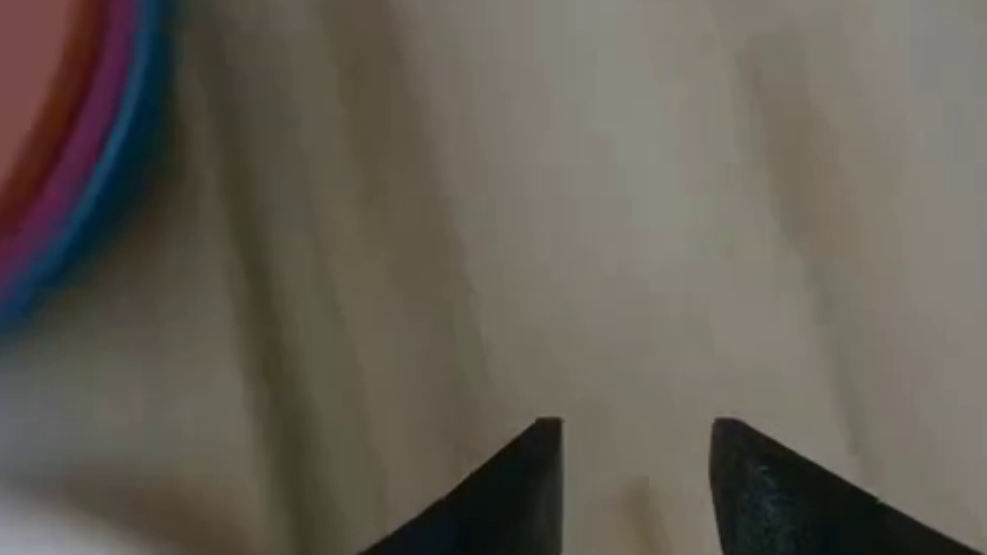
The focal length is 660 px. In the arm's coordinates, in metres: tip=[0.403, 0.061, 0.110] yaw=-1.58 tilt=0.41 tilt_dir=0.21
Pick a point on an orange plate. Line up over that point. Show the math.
Orange plate: pixel (17, 15)
Going straight down, the gripper lands at: (652, 413)
Offset right in the image ≈ -0.133 m
Offset up in the image ≈ 0.090 m
Image right, in the arm's axes = (cos(yaw), sin(yaw)) = (cos(-1.58), sin(-1.58)) = (-0.009, -1.000)
Image up, in the arm's axes = (-sin(yaw), cos(yaw)) = (1.000, -0.009)
Move = offset right * image right + offset up * image up = -0.133 * (-0.009, -1.000) + 0.090 * (1.000, -0.009) = (0.091, 0.132) m
New position = tip + move = (0.403, 0.061) + (0.091, 0.132) = (0.494, 0.193) m
Distance to move = sqrt(0.091^2 + 0.132^2) = 0.160 m
Lined up before moving (within 0.02 m)? 0.160 >= 0.02, so no
